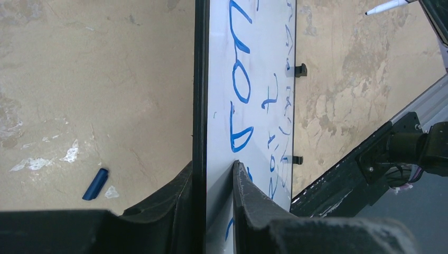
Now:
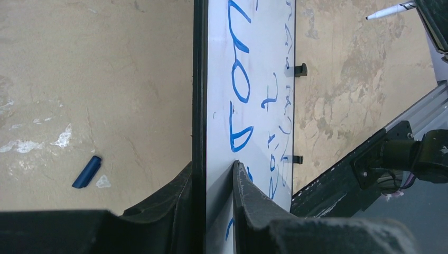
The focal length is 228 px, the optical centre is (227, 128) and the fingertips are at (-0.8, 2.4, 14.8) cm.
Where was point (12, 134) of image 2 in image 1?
[24, 153]
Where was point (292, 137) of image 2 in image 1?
[292, 137]
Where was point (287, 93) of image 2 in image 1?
[287, 94]
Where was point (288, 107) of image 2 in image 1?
[288, 108]
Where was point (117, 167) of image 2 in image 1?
[124, 177]
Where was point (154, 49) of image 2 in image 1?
[152, 61]
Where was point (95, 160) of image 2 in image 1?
[102, 172]
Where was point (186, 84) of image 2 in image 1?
[185, 93]
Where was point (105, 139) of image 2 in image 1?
[111, 152]
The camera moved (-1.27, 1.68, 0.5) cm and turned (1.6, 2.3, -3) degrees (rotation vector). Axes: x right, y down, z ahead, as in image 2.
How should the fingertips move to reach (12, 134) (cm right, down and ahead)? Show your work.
In image 1: (24, 153)
Lens distortion: small
Corrected for the turn = (24, 153) rotated by (-1.6, -2.3, 3) degrees = (5, 149)
Parallax in y = 149 − 134 = 15 px
Pixels from centre = 149 − 128 = 21 px
Depth = (focal length × move down − pixels from centre × move ahead) / parallax = (228 × 1.68 − 21 × 0.5) / 15 = (383.04 − 10.5) / 15 = 372.54 / 15 = 24.8 cm
Right of the camera ≈ -23.8 cm
Down from the camera ≈ 0.6 cm
From the fingertips = (right, down, depth) − fingertips = (-23.8, 0.6, 24.8) − (-0.8, 2.4, 14.8) = (-23.0, -1.8, 10.0) cm
If I closed now, would that point be between the fingertips? no
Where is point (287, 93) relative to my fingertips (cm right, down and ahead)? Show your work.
In image 1: (287, 94)
Lens distortion: small, but the shift is too small to rely on once the turn is undone
Depth by eye ≈ 30.6 cm
Right of the camera = (x − centre x) × depth / focal length = (287 − 227) × 30.6 / 228 = 8.1 cm
Down from the camera = (y − centre y) × depth / focal length = (93 − 128) × 30.6 / 228 = -4.7 cm
From the fingertips = (right, down, depth) − fingertips = (8.1, -4.7, 30.6) − (-0.8, 2.4, 14.8) = (8.9, -7.1, 15.8) cm
If I closed now, would that point be between the fingertips? no
